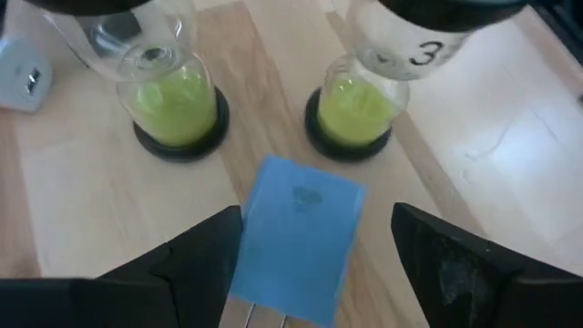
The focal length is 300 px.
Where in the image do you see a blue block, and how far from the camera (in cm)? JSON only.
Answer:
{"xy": [296, 231], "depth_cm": 12.0}

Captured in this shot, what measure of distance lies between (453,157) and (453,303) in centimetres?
10.2

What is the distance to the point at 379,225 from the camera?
0.461 ft

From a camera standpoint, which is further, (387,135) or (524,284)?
(387,135)

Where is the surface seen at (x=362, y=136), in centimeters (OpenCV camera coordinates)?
(3.1, -1.4, 13.4)

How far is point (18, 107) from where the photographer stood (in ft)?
0.446

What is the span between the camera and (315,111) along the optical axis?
14.8cm

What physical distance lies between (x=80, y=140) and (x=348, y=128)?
12.7cm

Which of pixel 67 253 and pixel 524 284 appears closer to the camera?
pixel 524 284

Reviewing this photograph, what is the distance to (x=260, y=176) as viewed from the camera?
131 millimetres

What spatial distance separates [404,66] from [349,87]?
36mm

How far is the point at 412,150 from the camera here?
155mm

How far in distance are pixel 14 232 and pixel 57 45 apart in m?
0.098

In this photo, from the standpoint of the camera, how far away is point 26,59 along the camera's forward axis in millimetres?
135

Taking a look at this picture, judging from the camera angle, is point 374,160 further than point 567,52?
No

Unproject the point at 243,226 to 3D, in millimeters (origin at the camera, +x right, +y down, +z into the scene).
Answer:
(-20, 24, 118)

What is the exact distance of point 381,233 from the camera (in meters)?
0.139

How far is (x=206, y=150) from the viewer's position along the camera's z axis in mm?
141
